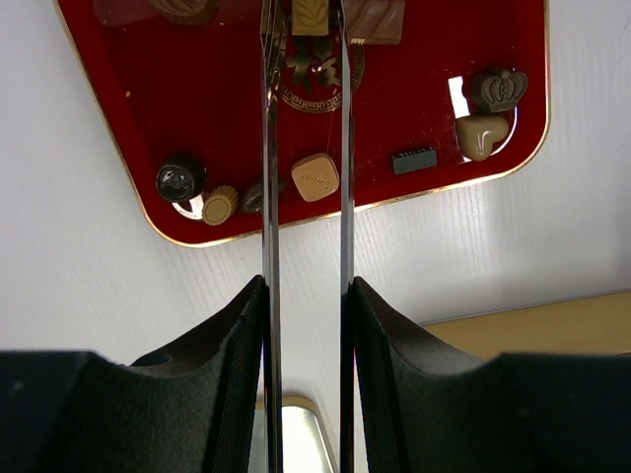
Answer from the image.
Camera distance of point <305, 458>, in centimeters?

approx. 33.3 cm

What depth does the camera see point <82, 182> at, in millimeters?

approx. 243 mm

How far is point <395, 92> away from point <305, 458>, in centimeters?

approx. 30.2 cm

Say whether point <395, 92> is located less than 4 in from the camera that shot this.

no

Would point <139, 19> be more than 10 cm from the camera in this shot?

yes

